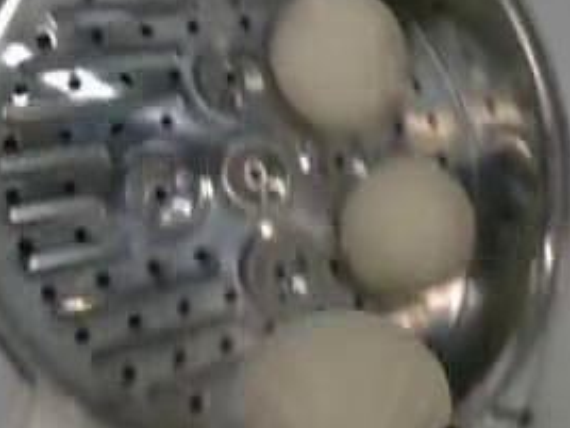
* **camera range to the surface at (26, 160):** 32.9 cm.
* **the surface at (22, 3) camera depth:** 34.2 cm.
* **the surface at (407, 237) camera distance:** 34.8 cm.
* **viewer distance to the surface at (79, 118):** 34.3 cm.
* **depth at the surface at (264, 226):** 36.7 cm.
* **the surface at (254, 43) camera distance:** 38.8 cm.
